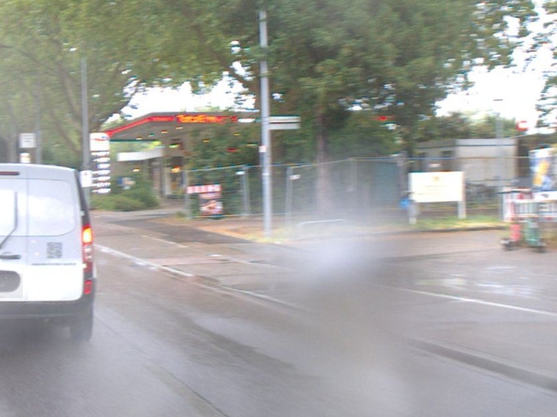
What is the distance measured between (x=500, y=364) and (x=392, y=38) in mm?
21158

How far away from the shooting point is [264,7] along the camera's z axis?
30.8 metres

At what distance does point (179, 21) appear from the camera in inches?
1882

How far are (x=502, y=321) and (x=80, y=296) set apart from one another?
4873 mm

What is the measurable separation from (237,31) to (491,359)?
1037 inches

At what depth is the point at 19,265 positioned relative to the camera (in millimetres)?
10076

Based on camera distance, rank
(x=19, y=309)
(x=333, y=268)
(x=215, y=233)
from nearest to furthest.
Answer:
(x=19, y=309), (x=333, y=268), (x=215, y=233)

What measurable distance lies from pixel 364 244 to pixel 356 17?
19.2 ft

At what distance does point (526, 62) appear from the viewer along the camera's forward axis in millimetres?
48023

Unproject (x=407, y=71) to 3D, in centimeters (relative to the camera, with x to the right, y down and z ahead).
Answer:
(349, -359, 3038)

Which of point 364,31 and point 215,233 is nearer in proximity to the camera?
point 364,31

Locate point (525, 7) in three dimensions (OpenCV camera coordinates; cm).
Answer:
(850, -667, 3894)

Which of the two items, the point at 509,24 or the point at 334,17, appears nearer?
the point at 334,17

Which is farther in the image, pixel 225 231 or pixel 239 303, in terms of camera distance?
pixel 225 231

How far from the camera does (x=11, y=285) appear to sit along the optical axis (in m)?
10.0

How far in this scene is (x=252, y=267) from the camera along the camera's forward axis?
22406 millimetres

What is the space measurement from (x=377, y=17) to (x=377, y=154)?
72.6 ft

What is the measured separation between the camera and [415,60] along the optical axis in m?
31.1

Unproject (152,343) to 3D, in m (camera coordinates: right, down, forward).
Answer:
(-1.30, 1.33, 11.16)

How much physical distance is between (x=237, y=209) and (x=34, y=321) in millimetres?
33313

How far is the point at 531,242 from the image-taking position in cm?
2271

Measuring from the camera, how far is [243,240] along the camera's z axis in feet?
104

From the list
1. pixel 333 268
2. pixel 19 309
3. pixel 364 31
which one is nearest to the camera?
pixel 19 309
